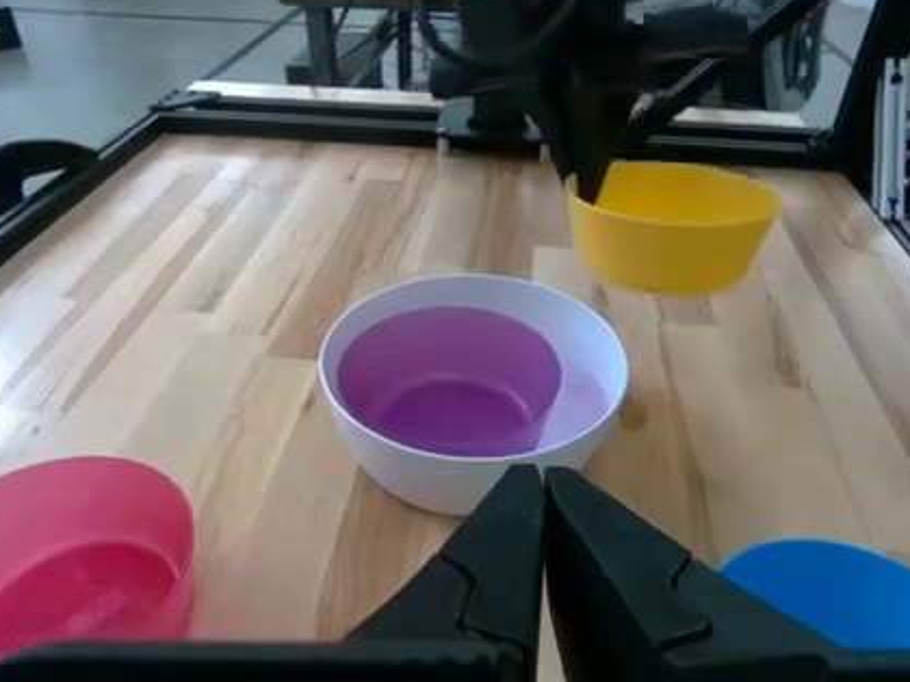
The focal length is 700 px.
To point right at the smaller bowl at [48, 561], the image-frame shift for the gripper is down.
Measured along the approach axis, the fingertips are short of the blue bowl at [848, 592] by six inches.
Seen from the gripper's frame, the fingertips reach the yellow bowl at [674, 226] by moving four inches to the right, zero inches up and eleven inches forward.
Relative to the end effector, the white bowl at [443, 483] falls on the left.
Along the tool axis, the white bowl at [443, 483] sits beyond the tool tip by eight inches.
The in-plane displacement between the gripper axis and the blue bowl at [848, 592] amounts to six inches to the right and five inches down.
